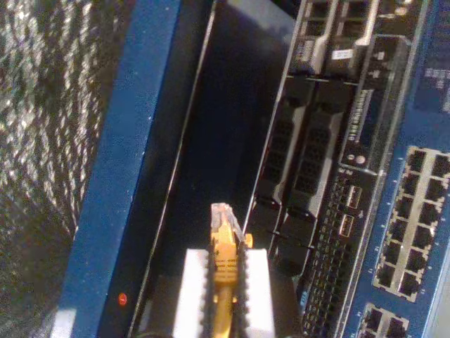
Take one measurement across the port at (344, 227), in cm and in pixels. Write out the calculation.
Real size ≈ 1.3 cm
Edges: (343, 235), (348, 215)
Apparent size = √((348 - 343)² + (235 - 215)²) = 21 px
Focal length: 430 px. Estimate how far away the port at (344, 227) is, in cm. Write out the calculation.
Distance from the camera = focal length · real size / apparent size = 430 · 1.3 / 21 = 26.6 cm
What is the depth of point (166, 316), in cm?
19.1
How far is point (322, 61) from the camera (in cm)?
29.0
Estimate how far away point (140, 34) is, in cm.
31.9
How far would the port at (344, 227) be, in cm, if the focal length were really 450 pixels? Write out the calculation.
Distance from the camera = focal length · real size / apparent size = 450 · 1.3 / 21 = 27.9 cm
